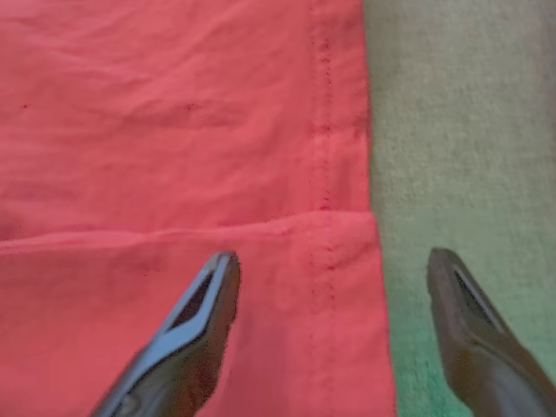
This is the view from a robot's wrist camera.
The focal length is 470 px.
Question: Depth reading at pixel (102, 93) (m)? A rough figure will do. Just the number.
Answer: 0.16

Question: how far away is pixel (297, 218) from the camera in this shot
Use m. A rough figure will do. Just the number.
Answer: 0.12

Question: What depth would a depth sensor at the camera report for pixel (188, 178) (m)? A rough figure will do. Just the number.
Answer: 0.14

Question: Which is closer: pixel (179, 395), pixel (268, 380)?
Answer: pixel (179, 395)

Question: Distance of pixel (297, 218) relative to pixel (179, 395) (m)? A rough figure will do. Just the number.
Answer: 0.06

